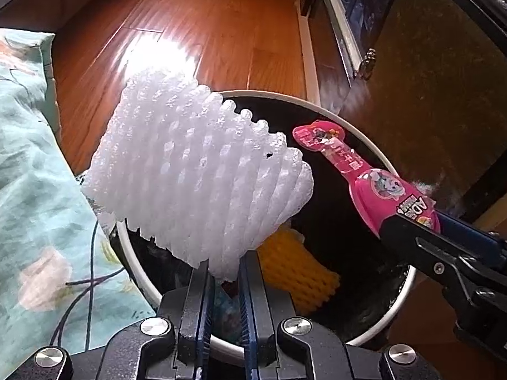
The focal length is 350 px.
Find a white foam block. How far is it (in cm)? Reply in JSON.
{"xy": [203, 179], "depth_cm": 10.5}
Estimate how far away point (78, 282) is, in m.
0.139
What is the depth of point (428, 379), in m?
0.054
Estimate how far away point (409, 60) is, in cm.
38.2
